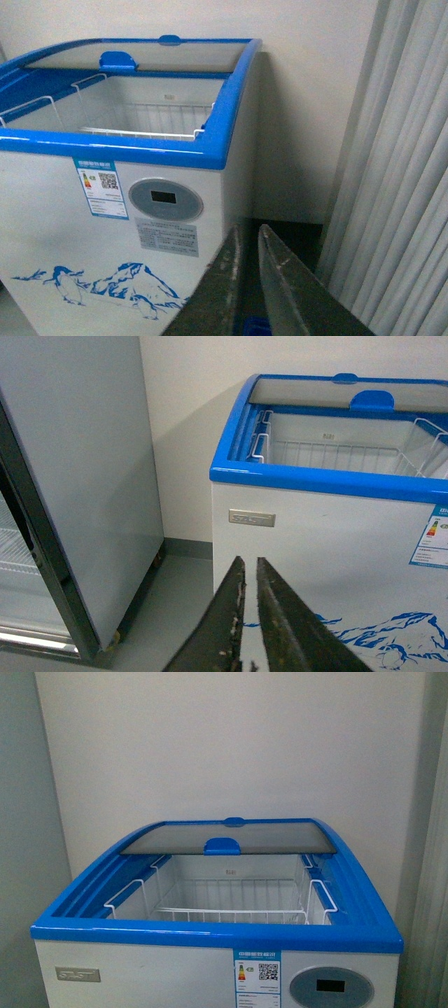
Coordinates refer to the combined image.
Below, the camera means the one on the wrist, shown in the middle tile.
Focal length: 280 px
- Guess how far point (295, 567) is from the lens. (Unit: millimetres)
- 465 millimetres
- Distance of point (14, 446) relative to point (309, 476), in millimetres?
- 485 millimetres
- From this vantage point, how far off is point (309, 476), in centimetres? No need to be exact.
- 38 centimetres
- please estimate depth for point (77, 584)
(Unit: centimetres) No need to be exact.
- 69 centimetres
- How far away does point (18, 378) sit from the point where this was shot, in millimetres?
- 465 millimetres
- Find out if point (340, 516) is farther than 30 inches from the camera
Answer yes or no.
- no
